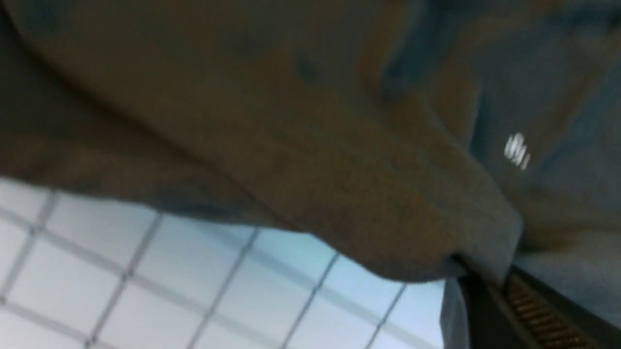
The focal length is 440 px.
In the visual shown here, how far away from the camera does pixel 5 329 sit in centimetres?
20.1
